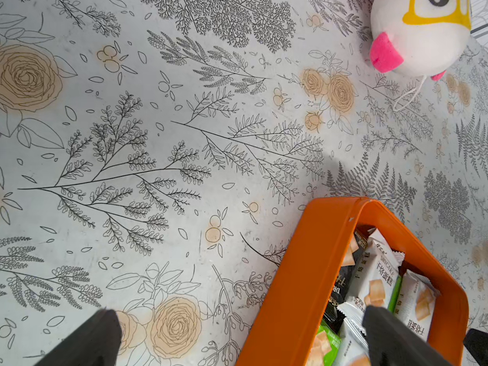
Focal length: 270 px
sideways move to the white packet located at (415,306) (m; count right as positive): +0.175
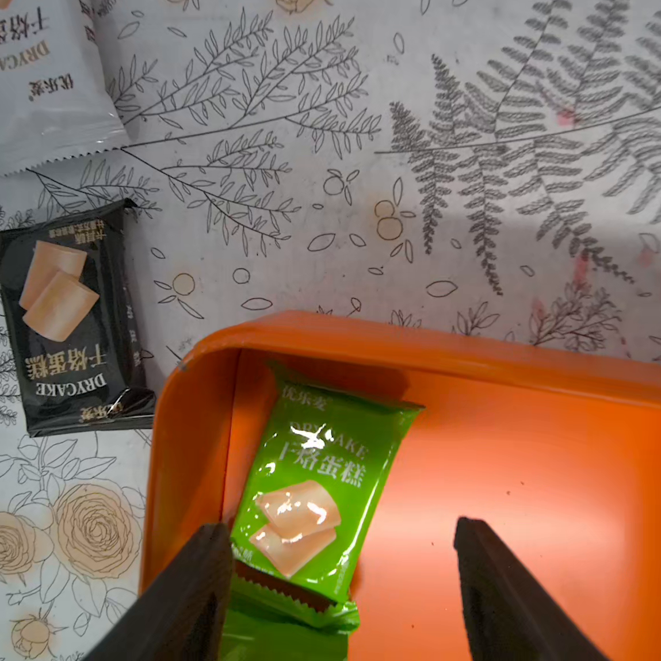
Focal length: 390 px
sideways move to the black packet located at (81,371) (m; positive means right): -0.090
